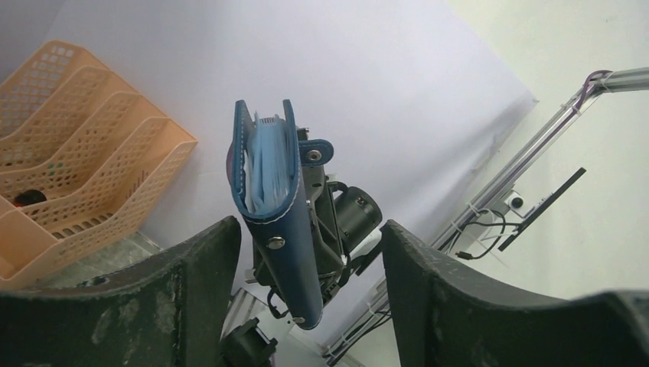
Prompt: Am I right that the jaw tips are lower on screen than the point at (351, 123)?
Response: yes

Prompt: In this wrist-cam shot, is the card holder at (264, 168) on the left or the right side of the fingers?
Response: left

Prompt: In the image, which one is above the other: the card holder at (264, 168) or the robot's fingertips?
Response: the card holder at (264, 168)

